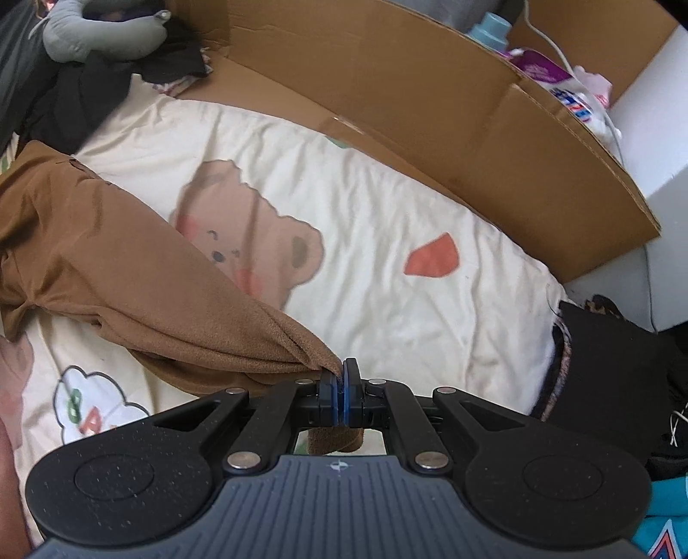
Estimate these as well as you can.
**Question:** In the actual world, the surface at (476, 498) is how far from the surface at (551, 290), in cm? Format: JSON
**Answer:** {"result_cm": 41}

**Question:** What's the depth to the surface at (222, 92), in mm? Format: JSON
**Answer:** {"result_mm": 450}

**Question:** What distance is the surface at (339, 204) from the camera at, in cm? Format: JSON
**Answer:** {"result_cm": 38}

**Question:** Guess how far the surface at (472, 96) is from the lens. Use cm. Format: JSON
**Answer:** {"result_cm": 30}

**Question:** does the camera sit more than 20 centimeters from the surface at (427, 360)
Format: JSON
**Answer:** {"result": true}

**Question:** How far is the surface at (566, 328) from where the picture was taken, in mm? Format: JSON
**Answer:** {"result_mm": 294}

